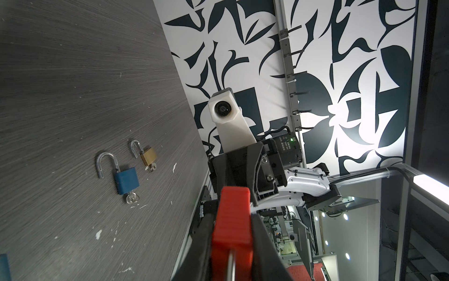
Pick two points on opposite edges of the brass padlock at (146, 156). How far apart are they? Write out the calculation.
Actual size ≈ 7.5 cm
Edges: (132, 140), (156, 166)
Apparent size = √((156 − 132)² + (166 − 140)²) = 35 px
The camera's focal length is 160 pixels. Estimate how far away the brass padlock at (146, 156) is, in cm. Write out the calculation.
Depth = focal length × actual size / apparent size = 160 × 7.5 / 35 = 34.3 cm
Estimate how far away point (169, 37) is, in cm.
65.4
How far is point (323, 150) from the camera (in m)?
0.779
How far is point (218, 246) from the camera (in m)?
0.074
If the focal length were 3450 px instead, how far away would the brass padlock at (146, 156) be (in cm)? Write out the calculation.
Depth = focal length × actual size / apparent size = 3450 × 7.5 / 35 = 739.3 cm
